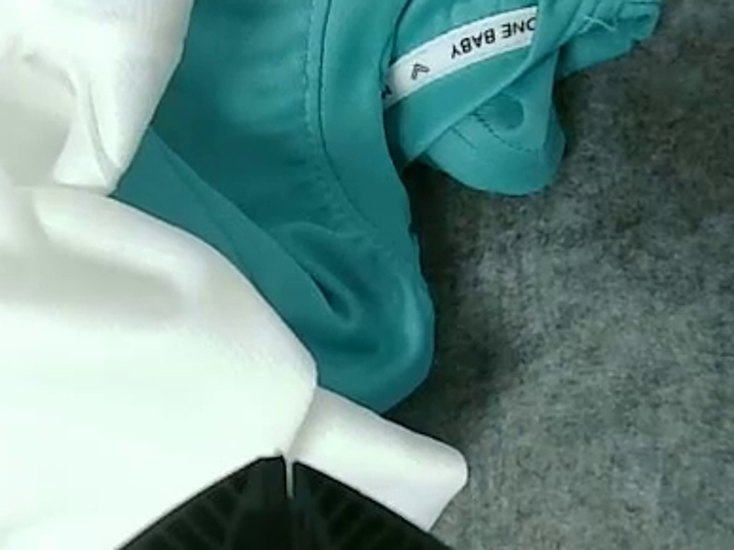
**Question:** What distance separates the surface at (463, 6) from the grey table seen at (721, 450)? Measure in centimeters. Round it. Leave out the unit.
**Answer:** 14

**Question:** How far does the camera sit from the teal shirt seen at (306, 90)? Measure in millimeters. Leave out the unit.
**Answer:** 215

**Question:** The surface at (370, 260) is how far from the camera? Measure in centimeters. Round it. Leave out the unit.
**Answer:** 22

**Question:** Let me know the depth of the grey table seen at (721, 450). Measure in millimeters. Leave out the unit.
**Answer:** 242

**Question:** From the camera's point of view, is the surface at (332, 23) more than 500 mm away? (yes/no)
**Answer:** No.

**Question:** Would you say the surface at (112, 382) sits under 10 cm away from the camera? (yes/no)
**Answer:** No.

